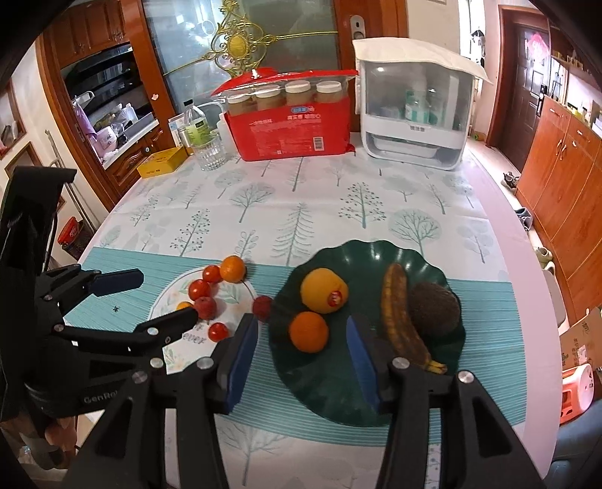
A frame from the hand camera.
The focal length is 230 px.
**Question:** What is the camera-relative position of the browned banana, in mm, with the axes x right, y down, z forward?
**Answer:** (108, 80, 222)

